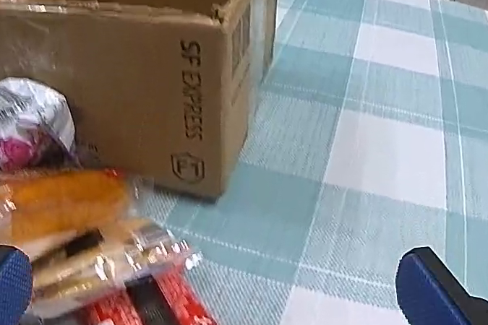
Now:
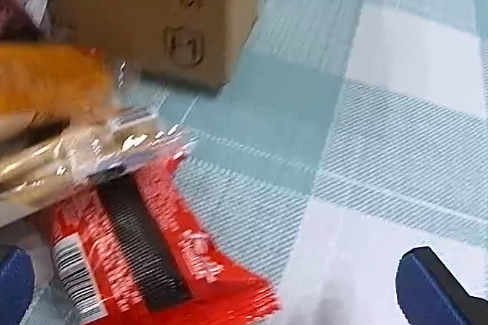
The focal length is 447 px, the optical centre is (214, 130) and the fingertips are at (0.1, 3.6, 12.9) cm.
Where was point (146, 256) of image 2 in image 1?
out of view
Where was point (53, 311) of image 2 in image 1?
out of view
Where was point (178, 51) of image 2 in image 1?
[183, 171]
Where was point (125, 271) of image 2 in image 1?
out of view
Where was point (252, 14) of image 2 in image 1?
[244, 132]
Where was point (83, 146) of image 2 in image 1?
[119, 260]
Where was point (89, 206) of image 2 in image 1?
[119, 299]
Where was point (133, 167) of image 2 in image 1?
[157, 274]
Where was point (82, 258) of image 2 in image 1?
out of view
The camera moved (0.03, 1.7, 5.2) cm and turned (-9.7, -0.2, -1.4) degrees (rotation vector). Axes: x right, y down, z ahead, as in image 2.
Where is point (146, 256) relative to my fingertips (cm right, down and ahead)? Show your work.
Match in image 1: out of view, so can't triangulate
Depth by eye ≈ 14.4 cm
Right of the camera ≈ -2.3 cm
Down from the camera ≈ 4.2 cm
Offset = (right, down, depth) - fingertips = (-2.3, 4.2, 14.4) - (0.1, 3.6, 12.9) = (-2.4, 0.6, 1.5) cm
Between the fingers? maybe
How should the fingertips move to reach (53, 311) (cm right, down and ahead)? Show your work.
Match in image 1: out of view, so can't triangulate
Depth by eye ≈ 15.9 cm
Right of the camera ≈ -6.4 cm
Down from the camera ≈ 7.2 cm
Offset = (right, down, depth) - fingertips = (-6.4, 7.2, 15.9) - (0.1, 3.6, 12.9) = (-6.5, 3.6, 3.0) cm
Between the fingers? no
